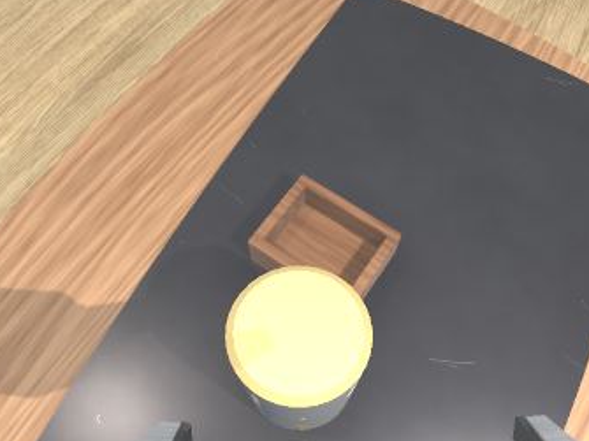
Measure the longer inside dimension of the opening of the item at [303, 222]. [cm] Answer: 6.5 cm
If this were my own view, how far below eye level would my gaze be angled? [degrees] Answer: 64°
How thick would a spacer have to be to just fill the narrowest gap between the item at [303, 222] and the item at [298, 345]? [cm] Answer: 1.6 cm
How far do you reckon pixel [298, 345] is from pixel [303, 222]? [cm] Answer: 16.3 cm
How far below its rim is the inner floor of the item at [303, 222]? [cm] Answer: 2.4 cm
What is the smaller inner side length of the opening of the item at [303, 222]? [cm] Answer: 4.7 cm
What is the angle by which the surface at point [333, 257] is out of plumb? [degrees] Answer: 90°
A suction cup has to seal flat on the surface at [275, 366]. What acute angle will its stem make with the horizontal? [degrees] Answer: 90°
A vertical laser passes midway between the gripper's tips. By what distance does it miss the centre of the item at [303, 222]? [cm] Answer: 14.1 cm
